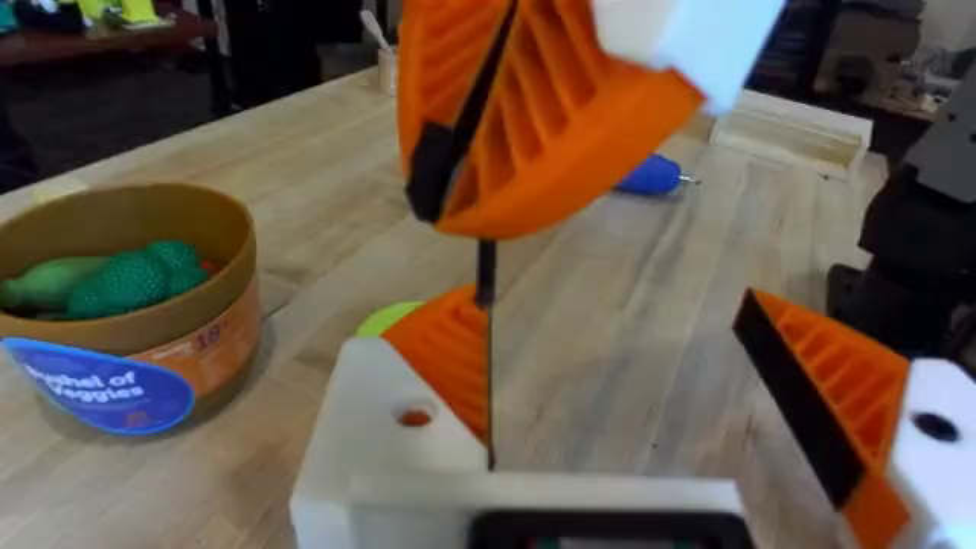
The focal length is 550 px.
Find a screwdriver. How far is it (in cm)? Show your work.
Location: (656, 177)
Edge pixels: (616, 188), (680, 168)
Apparent span = sqrt((680 - 616)**2 + (188 - 168)**2) = 67 px
Actual span ~ 7.3 cm
Depth = focal length * actual span / apparent span = 550 * 7.3 / 67 = 59.9 cm
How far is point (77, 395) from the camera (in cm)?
29.2
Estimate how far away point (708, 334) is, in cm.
45.3
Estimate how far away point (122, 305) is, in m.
0.283
